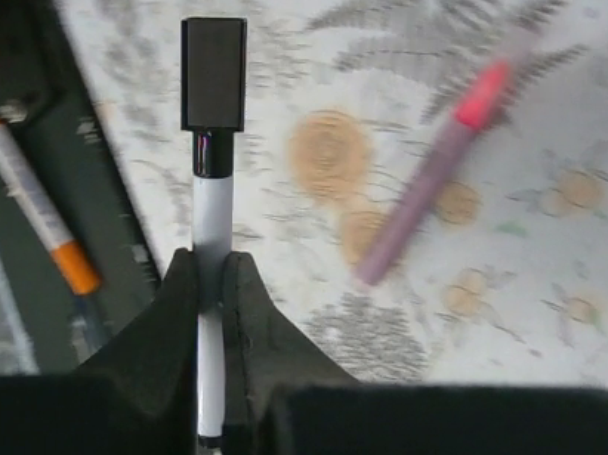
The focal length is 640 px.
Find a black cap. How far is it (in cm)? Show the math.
Pixel: (212, 34)
Edges: (212, 129), (215, 18)
Size in the image = sqrt((215 - 212)^2 + (129 - 18)^2) = 111 px
Real size: about 2.2 cm
Distance = focal length * real size / size in the image = 640 * 2.2 / 111 = 12.7 cm
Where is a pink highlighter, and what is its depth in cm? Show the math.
Pixel: (487, 93)
Edges: (361, 283), (528, 30)
Size in the image = sqrt((528 - 361)^2 + (283 - 30)^2) = 303 px
Real size: about 11.7 cm
Distance = focal length * real size / size in the image = 640 * 11.7 / 303 = 24.7 cm
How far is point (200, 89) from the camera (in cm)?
12.9
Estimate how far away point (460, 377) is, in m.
0.253
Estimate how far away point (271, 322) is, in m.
0.097
